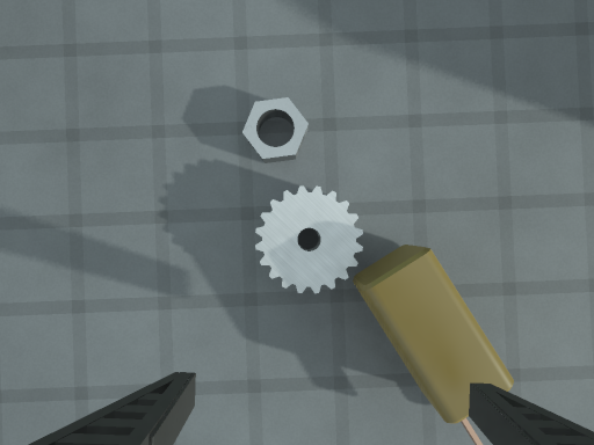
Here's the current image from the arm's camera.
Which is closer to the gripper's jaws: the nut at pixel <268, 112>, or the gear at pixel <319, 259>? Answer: the gear
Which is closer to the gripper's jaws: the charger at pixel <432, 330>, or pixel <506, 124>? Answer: the charger at pixel <432, 330>
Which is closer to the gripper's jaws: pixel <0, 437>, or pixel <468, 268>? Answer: pixel <468, 268>
